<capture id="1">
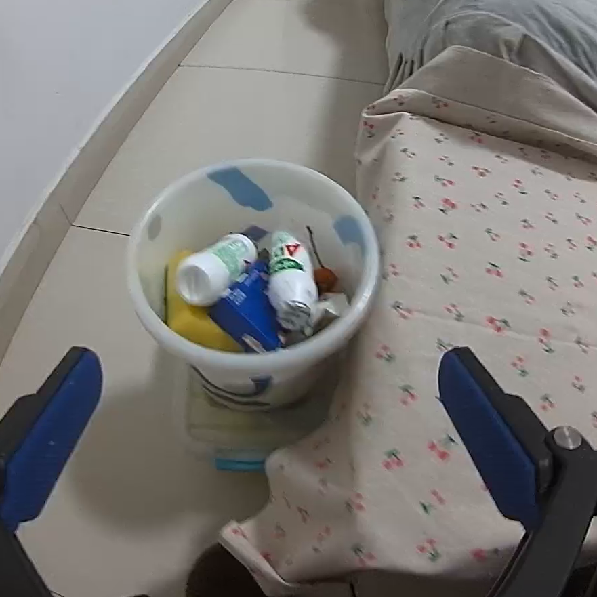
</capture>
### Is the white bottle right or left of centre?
left

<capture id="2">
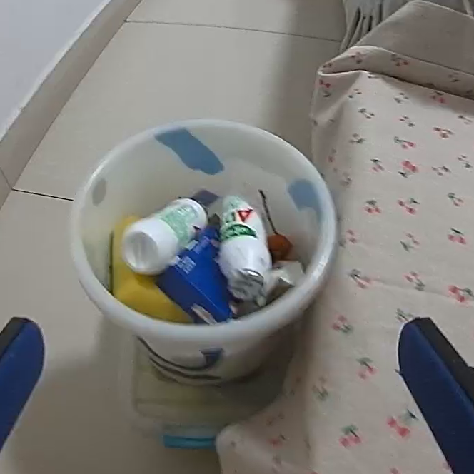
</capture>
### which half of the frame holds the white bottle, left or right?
left

